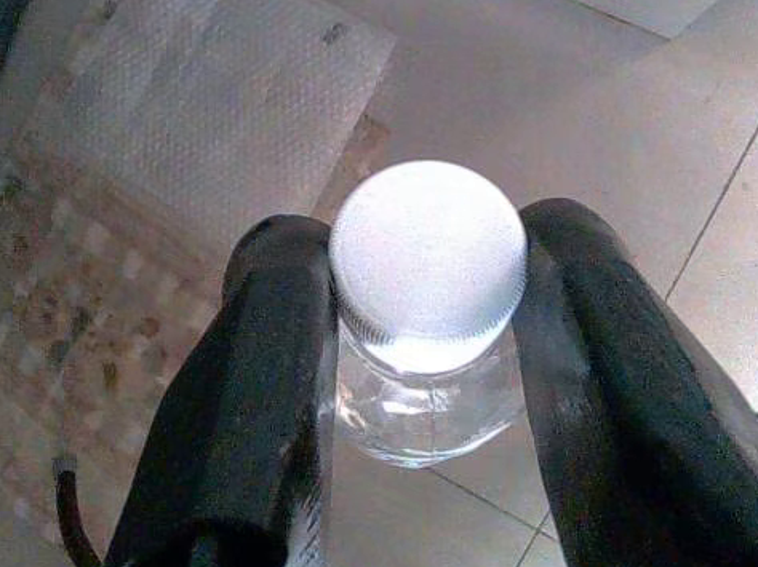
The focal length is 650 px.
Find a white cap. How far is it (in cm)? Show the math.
Pixel: (429, 240)
Endpoints: (427, 162), (427, 372)
Size in pixels = 372 - 162 = 210 px
True size ≈ 3.0 cm
Distance from the camera = focal length × true size / size in pixels = 650 × 3.0 / 210 = 9.3 cm
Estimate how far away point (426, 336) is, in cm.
8.5
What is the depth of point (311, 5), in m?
0.694
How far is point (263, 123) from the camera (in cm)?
70.8
